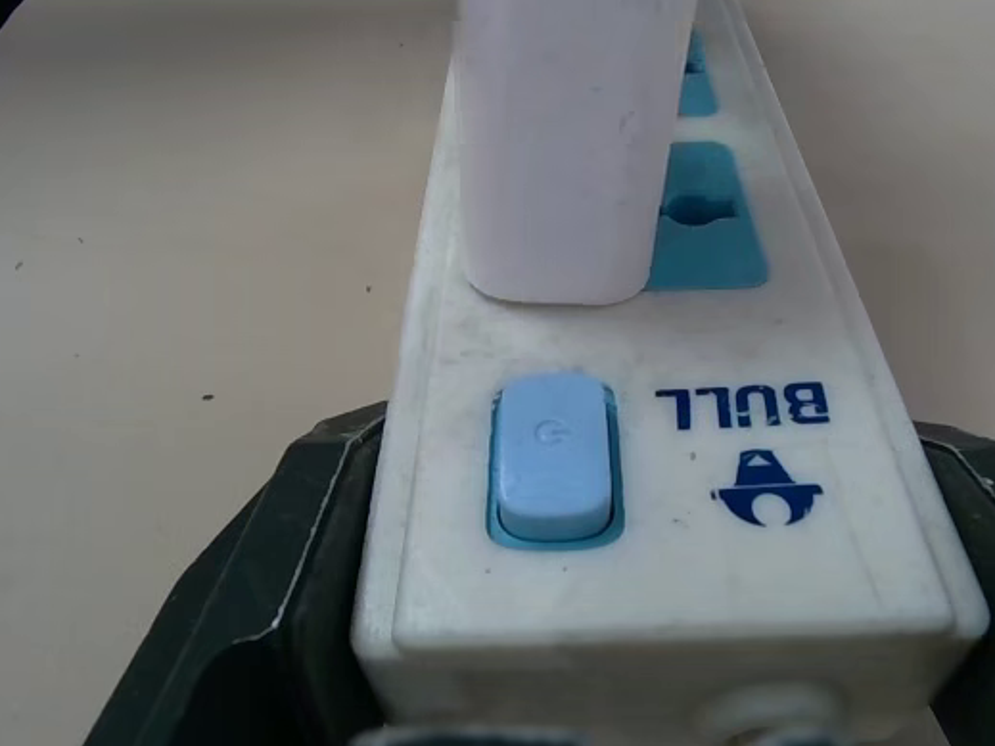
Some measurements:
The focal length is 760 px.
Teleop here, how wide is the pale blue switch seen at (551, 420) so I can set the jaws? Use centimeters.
1.1 centimeters.
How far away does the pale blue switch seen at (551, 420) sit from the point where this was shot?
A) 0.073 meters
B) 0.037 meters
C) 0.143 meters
A)
